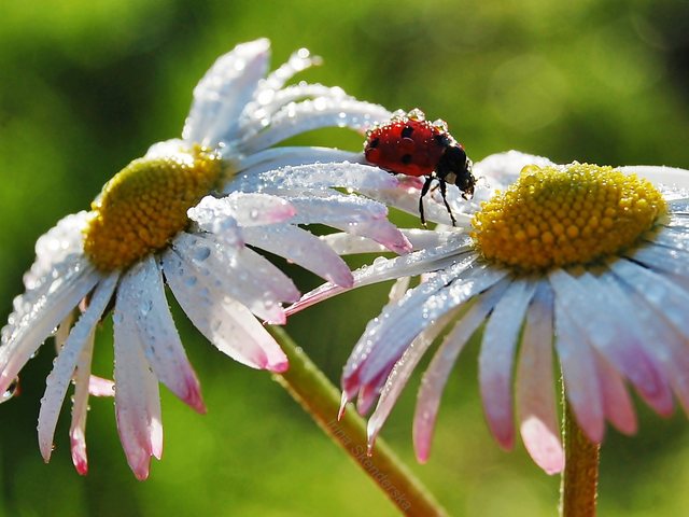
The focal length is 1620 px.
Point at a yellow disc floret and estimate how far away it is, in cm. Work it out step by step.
Pixel: (564, 217)
Opposite edges: (472, 234), (661, 199)
Size in pixels = sqrt((661 - 472)^2 + (234 - 199)^2) = 192 px
Real size: about 1.0 cm
Depth = focal length * real size / size in pixels = 1620 * 1.0 / 192 = 8.4 cm
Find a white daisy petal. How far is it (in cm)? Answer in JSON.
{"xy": [539, 386], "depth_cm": 7.7}
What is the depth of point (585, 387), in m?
0.073
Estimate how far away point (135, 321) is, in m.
0.088
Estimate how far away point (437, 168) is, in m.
0.093
